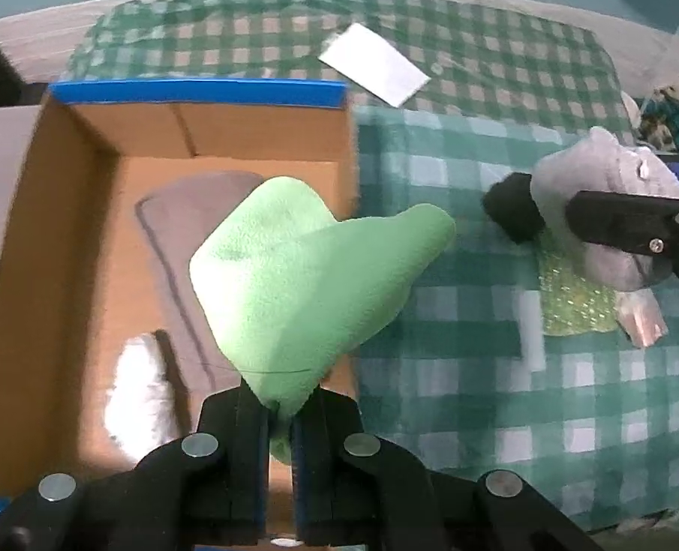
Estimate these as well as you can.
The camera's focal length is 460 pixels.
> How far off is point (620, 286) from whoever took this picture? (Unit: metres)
Roughly 0.150 m.
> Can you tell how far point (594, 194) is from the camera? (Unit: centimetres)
Around 13.8 cm.
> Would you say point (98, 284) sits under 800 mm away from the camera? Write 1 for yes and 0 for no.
1
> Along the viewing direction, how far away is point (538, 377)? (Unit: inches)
Its depth is about 14.4 in.
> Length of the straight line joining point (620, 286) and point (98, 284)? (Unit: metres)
They're about 0.361 m apart.
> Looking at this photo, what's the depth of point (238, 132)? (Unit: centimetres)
34.1 cm from the camera.
